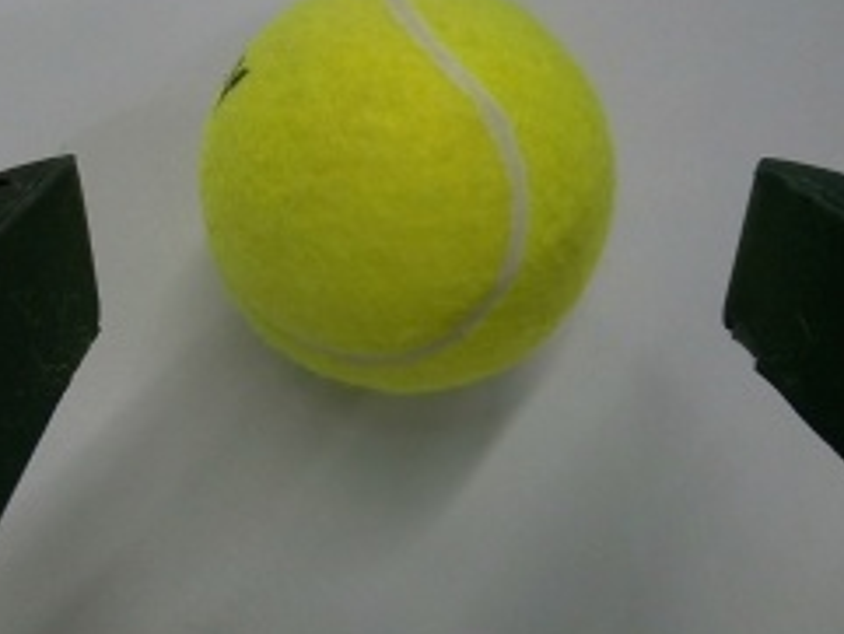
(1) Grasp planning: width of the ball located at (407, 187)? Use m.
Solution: Looks like 0.060 m.
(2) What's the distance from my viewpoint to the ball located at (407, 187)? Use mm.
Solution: That's 94 mm.
